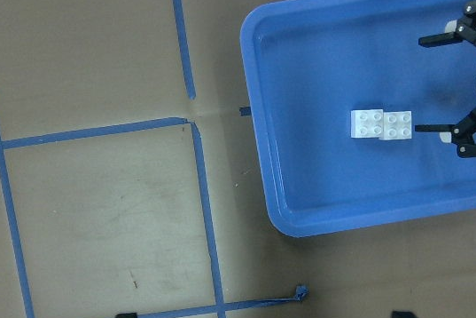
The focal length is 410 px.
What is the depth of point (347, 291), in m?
0.519
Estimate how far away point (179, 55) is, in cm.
48.9
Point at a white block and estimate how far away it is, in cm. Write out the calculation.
Location: (367, 123)
Edges: (351, 123), (382, 123)
Size in pixels = 382 - 351 = 31 px
Actual size: about 3.5 cm
Distance from the camera = focal length * actual size / size in pixels = 410 * 3.5 / 31 = 46.3 cm
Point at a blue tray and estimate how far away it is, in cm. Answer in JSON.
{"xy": [325, 56], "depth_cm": 48.8}
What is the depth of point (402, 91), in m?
0.492
